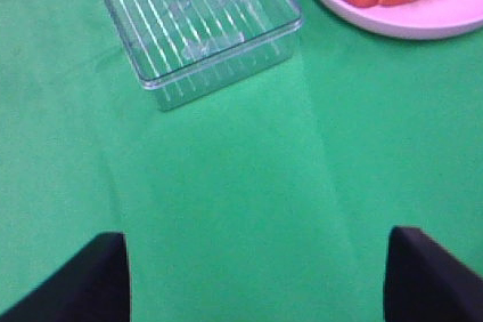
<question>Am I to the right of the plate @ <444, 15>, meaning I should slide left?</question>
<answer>no</answer>
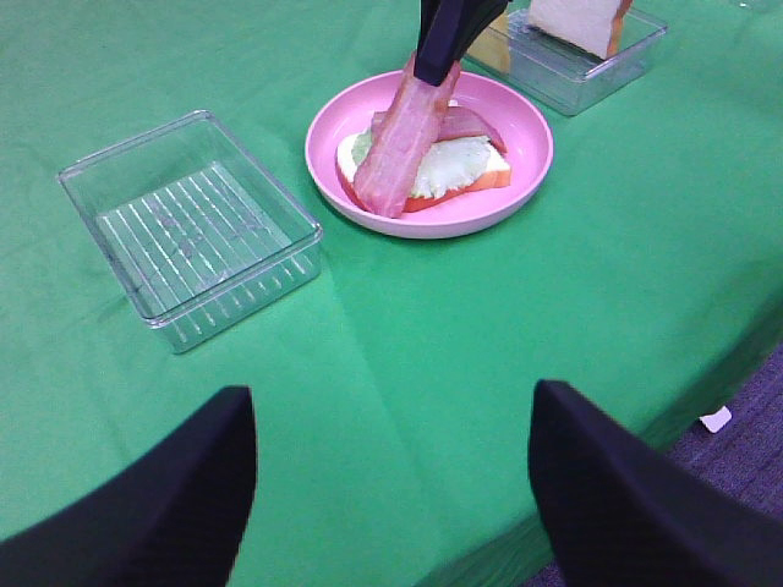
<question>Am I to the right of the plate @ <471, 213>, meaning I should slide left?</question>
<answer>no</answer>
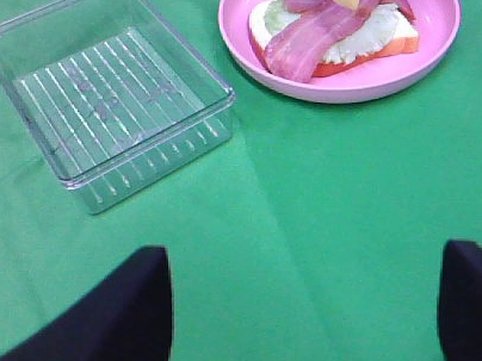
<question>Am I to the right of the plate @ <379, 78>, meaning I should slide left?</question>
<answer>no</answer>
